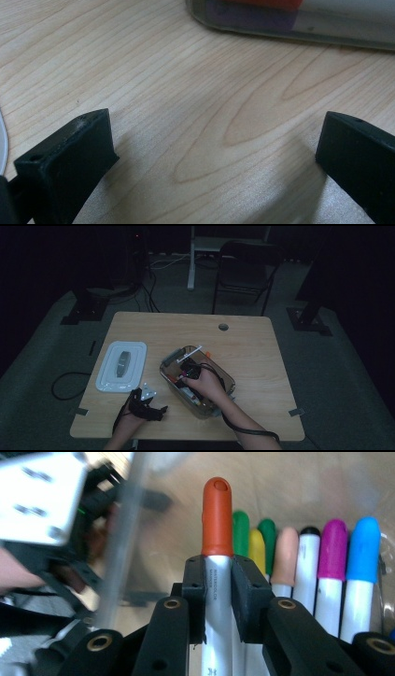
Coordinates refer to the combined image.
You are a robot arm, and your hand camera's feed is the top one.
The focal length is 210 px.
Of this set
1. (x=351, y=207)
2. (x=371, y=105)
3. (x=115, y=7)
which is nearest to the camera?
(x=351, y=207)

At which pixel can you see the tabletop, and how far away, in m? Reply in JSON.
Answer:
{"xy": [183, 91], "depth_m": 0.111}

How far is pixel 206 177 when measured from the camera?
0.094 m

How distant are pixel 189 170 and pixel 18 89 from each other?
10.2 cm

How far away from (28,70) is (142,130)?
7.7 cm

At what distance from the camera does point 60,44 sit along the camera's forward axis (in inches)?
4.87

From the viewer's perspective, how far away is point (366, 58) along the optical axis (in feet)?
0.401

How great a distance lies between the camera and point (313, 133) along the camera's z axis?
0.103 metres

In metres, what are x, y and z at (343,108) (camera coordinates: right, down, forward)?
(0.076, -0.002, 0.109)

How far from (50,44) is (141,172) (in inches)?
3.83

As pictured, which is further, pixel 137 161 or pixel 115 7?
pixel 115 7

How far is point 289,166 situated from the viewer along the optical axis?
0.316 ft

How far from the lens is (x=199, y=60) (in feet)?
0.394

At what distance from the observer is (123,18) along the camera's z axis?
5.23 inches

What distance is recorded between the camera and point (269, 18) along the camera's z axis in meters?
0.116

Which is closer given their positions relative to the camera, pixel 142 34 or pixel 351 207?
pixel 351 207

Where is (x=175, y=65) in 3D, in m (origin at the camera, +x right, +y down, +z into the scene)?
(-0.013, -0.026, 0.118)
